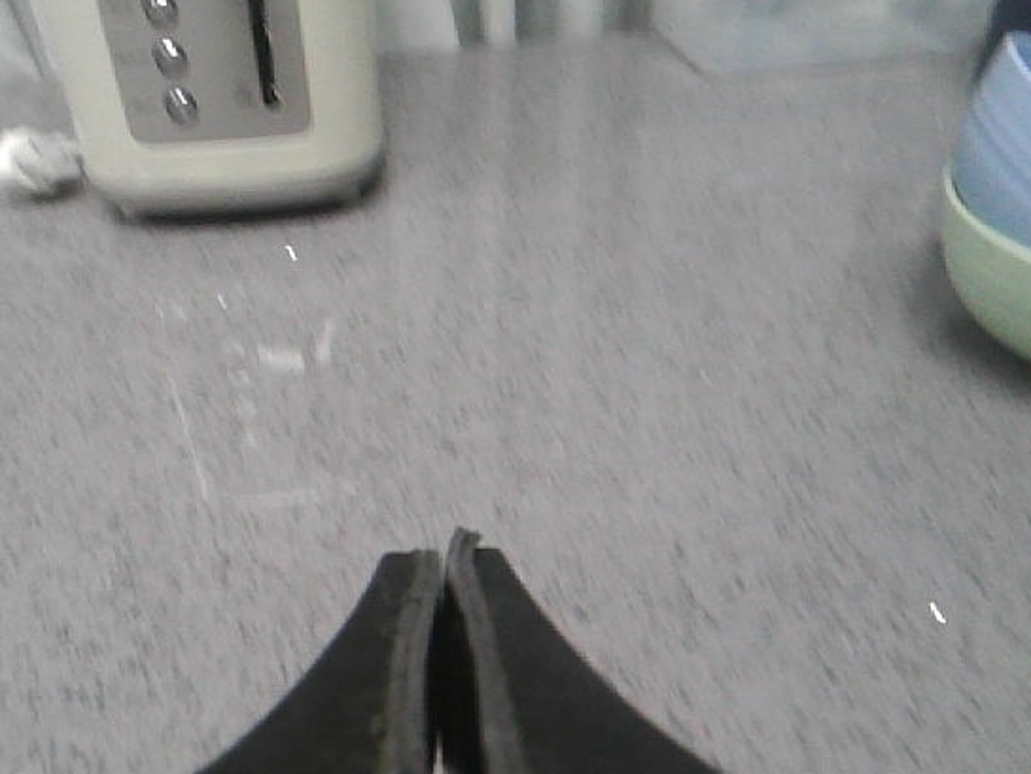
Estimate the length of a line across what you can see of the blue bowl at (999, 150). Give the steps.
Real size ≈ 6.5 cm
Edge pixels: (997, 52), (997, 229)
Size in the image = 229 - 52 = 177 px
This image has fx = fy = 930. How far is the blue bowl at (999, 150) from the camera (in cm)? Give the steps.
Depth = focal length × real size / size in the image = 930 × 6.5 / 177 = 34.2 cm
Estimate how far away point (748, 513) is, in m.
0.296
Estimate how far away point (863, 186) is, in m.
0.478
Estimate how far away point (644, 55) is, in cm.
65.0
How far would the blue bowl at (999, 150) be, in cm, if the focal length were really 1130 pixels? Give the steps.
Depth = focal length × real size / size in the image = 1130 × 6.5 / 177 = 41.5 cm
